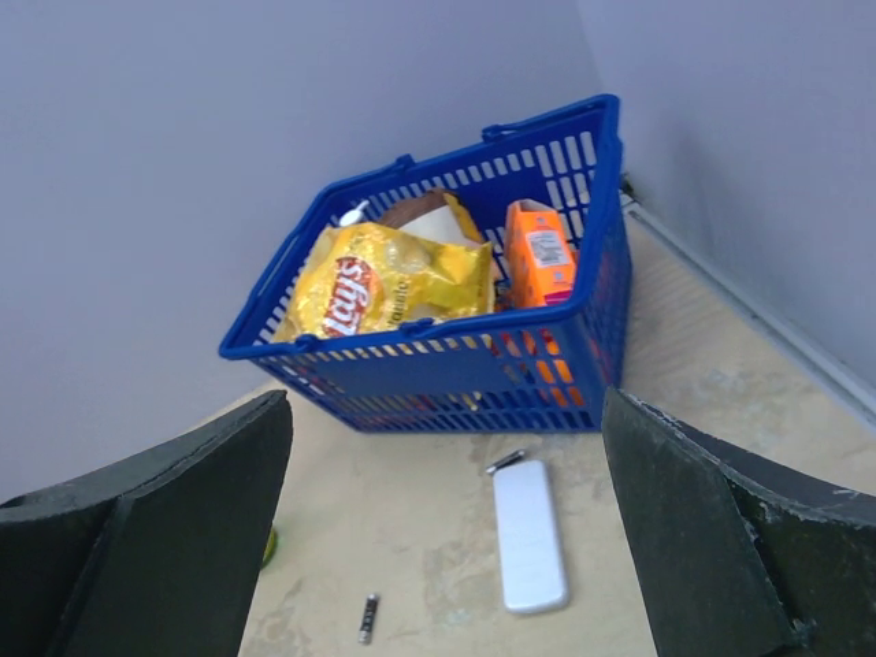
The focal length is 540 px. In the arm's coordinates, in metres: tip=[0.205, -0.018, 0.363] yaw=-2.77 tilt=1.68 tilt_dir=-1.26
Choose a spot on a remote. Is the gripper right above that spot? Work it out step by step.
Remote: at (530, 555)
Where the gripper would land: below the picture
Offset right in the picture ≈ -0.094 m
Offset up in the picture ≈ 0.112 m
Picture right, in the arm's axes = (cos(yaw), sin(yaw)) = (cos(-2.77), sin(-2.77)) = (-0.932, -0.363)
Picture up, in the arm's axes = (-sin(yaw), cos(yaw)) = (0.363, -0.932)
Move = offset right × picture right + offset up × picture up = -0.094 × (-0.932, -0.363) + 0.112 × (0.363, -0.932) = (0.128, -0.070) m
New position = tip + move = (0.205, -0.018) + (0.128, -0.070) = (0.333, -0.088) m
Distance to move = √(0.128² + (-0.070)²) = 0.146 m
Lined up (within 0.02 m)? 0.146 ≥ 0.02, so no
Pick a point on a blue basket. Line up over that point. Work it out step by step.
Blue basket: at (487, 372)
Where the gripper would land: below the picture
Offset right in the picture ≈ -0.076 m
Offset up in the picture ≈ 0.225 m
Picture right, in the arm's axes = (cos(yaw), sin(yaw)) = (cos(-2.77), sin(-2.77)) = (-0.932, -0.363)
Picture up, in the arm's axes = (-sin(yaw), cos(yaw)) = (0.363, -0.932)
Move = offset right × picture right + offset up × picture up = -0.076 × (-0.932, -0.363) + 0.225 × (0.363, -0.932) = (0.153, -0.182) m
New position = tip + move = (0.205, -0.018) + (0.153, -0.182) = (0.358, -0.200) m
Distance to move = √(0.153² + (-0.182)²) = 0.238 m
Lined up already (within 0.02 m)? 0.238 ≥ 0.02, so no
